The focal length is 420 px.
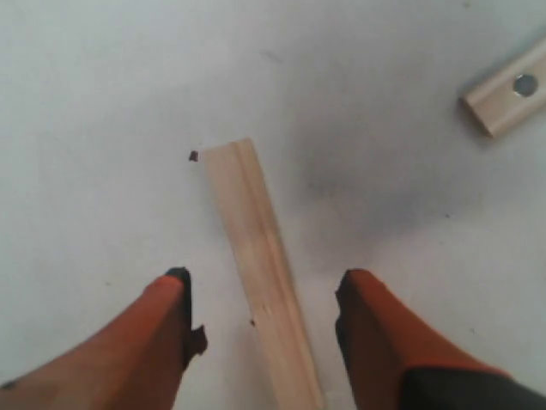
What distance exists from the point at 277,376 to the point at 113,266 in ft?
0.251

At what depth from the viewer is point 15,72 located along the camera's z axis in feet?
0.496

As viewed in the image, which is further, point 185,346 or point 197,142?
point 197,142

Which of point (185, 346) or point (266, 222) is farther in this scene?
point (266, 222)

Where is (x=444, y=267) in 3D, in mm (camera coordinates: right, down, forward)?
(64, 23, 161)

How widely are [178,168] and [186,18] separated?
5.3 centimetres

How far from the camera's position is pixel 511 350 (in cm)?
16.3

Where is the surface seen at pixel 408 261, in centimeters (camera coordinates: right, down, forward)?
(5.1, 2.1, 16.1)

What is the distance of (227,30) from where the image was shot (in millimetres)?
147

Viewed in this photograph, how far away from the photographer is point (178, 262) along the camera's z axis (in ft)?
0.534

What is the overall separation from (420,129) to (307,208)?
4.9 cm

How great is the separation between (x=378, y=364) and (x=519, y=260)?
9.9 cm

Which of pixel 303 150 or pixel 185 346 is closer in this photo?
pixel 185 346

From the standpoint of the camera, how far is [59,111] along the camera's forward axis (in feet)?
0.503

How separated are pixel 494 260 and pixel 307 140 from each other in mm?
82

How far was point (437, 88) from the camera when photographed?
0.488 feet

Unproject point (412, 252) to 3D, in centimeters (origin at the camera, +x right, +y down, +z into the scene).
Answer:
(5.2, 1.8, 16.0)

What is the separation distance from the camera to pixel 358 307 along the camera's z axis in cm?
10.3

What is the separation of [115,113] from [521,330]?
17.1 centimetres

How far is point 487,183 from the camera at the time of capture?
0.507 feet

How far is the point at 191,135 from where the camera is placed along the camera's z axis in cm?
15.4
